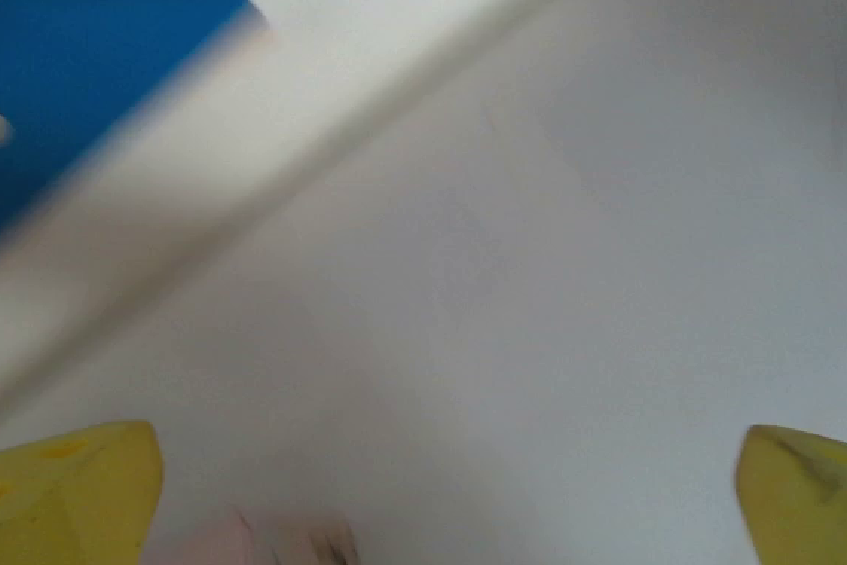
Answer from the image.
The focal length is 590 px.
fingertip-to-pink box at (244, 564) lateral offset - left by 10.0 centimeters
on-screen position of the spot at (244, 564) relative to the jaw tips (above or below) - below
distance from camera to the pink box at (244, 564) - 28.6 centimeters
